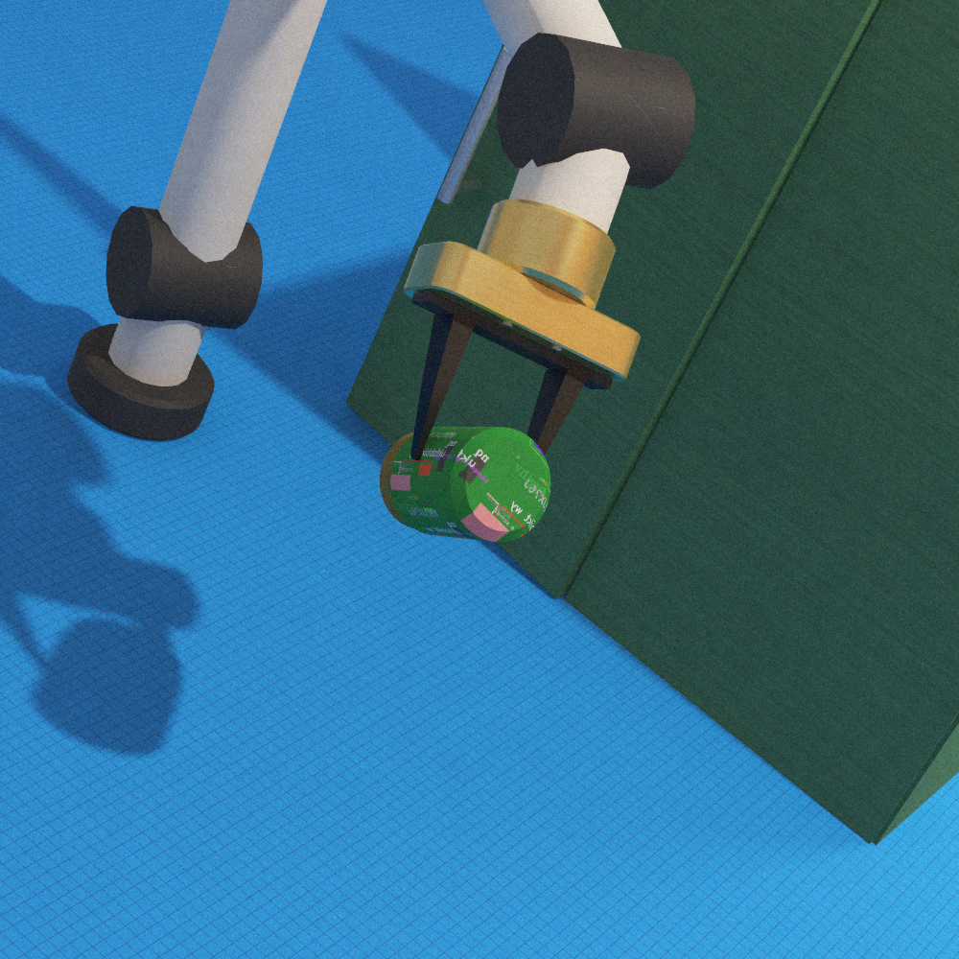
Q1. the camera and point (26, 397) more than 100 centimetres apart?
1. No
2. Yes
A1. 2. Yes

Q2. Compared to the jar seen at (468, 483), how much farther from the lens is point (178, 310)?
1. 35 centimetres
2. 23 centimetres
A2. 1. 35 centimetres

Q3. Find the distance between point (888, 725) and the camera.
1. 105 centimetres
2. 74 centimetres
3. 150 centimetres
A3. 3. 150 centimetres

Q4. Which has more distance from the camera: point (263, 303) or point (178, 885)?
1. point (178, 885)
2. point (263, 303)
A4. 2. point (263, 303)

